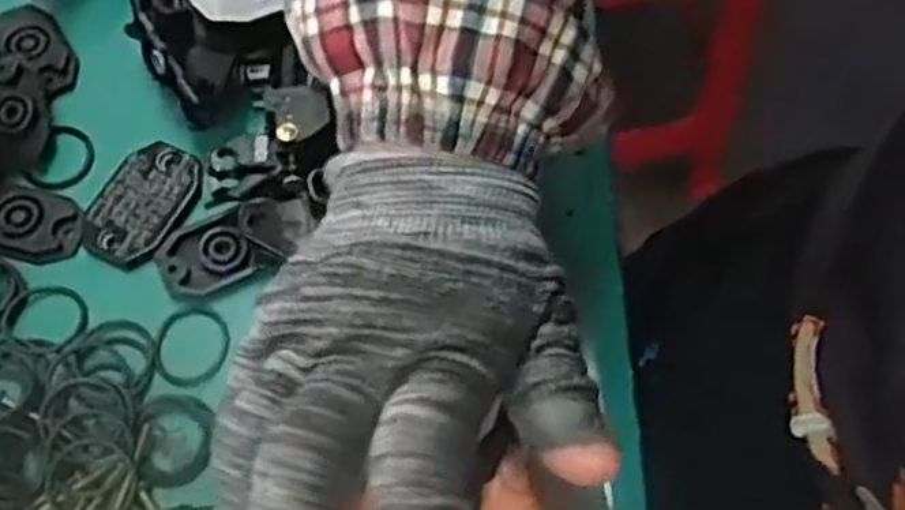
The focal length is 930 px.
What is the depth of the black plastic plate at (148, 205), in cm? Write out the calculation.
Edges: (185, 151), (101, 258)
Actual span ≈ 5.6 cm
Span in the image = sqrt((185 - 101)^2 + (258 - 151)^2) = 136 px
Distance from the camera = focal length * actual span / span in the image = 930 * 5.6 / 136 = 38.3 cm
